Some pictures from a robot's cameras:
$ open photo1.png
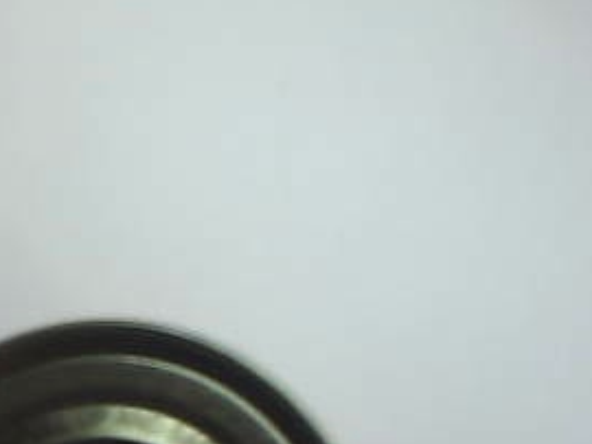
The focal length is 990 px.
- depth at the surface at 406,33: 6.6 inches.
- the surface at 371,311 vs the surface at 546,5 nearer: The surface at 371,311.
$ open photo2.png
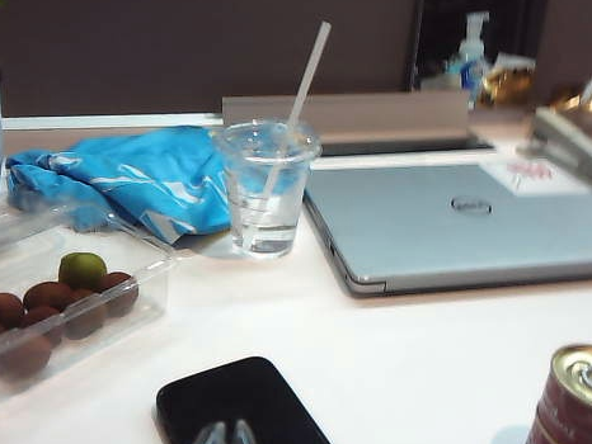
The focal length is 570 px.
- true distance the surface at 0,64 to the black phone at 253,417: 24.1 inches.
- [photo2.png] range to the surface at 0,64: 28.8 inches.
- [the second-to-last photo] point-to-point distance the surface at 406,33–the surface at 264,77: 1.0 inches.
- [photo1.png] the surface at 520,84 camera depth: 6.6 inches.
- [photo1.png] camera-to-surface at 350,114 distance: 6.3 inches.
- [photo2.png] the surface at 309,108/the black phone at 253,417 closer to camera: The black phone at 253,417.
